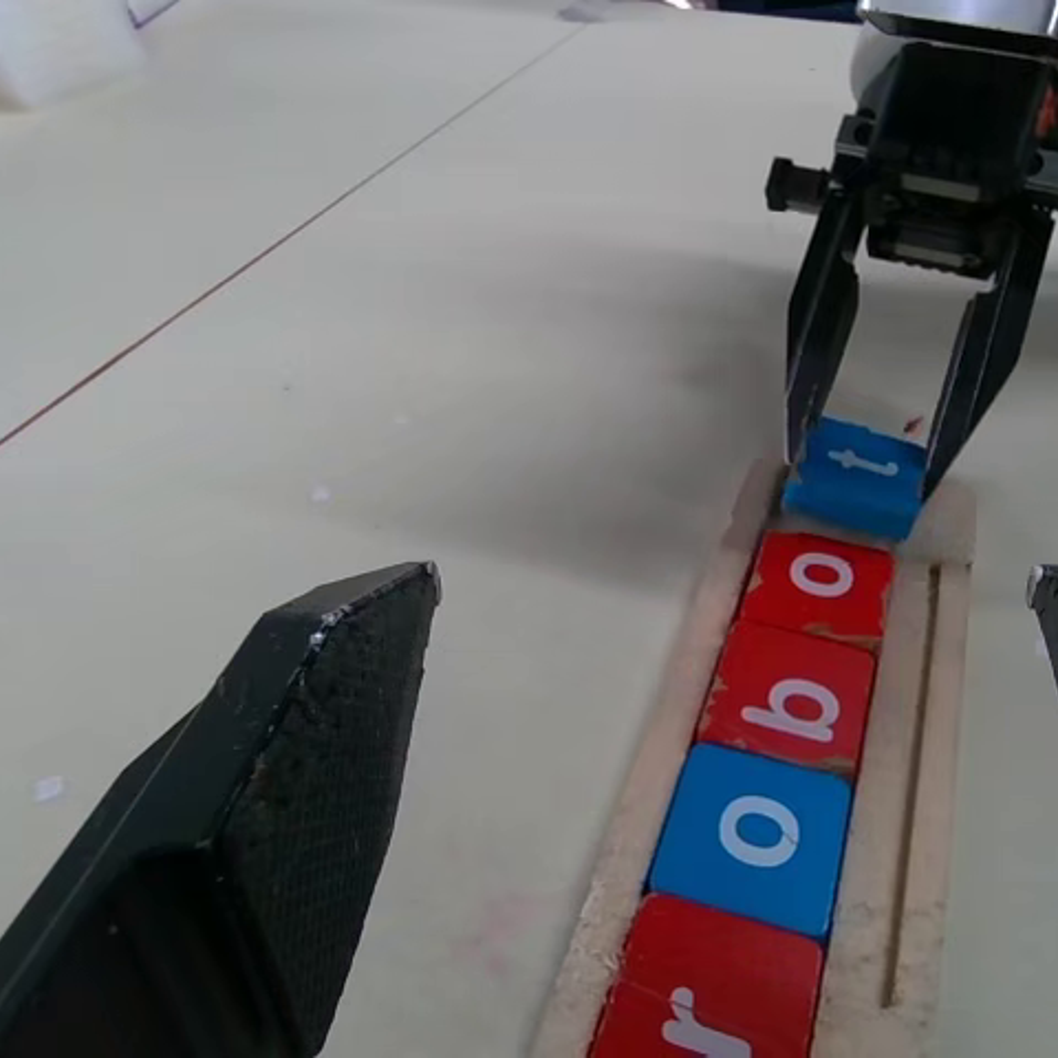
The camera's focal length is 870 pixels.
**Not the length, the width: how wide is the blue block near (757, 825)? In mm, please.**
32 millimeters

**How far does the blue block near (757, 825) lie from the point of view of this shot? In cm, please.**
Looks like 16 centimeters.

